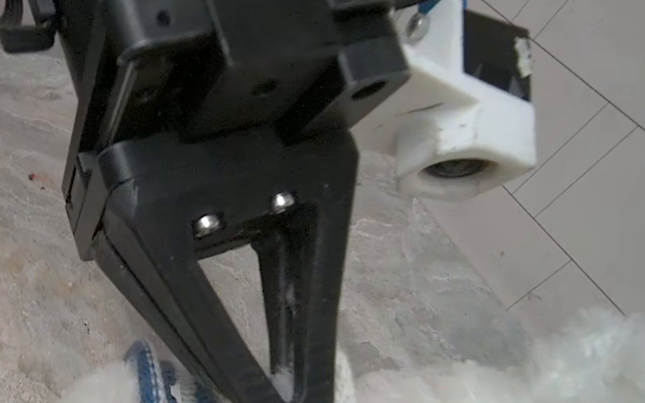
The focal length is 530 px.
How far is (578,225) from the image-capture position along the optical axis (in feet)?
2.333

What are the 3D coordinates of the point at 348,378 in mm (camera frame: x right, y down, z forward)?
(6, 46, 154)

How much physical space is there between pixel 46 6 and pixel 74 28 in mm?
11

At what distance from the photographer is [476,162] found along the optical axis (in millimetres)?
206

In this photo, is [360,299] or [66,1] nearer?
[66,1]

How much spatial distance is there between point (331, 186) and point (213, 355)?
0.052 metres

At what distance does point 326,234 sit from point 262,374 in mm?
38

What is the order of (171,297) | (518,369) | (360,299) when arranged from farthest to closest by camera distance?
(360,299), (518,369), (171,297)

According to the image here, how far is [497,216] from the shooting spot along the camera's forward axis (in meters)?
0.769

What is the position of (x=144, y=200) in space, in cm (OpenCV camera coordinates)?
(-4.1, -0.1, 11.9)

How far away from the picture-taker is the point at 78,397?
0.451ft

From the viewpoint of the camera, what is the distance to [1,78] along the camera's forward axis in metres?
0.488

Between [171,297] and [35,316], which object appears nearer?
[171,297]

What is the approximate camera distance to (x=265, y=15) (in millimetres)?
117

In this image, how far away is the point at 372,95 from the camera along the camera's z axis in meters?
0.136

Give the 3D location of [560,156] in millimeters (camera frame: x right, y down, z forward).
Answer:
(242, -37, 734)

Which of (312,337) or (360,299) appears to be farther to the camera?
(360,299)

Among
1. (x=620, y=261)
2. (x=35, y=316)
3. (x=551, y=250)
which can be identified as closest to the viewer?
(x=35, y=316)

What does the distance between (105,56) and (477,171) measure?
5.42 inches

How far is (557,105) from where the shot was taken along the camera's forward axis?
0.742m

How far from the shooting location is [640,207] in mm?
679

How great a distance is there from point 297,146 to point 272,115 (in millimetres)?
11

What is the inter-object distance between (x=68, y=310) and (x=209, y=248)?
25.4 centimetres
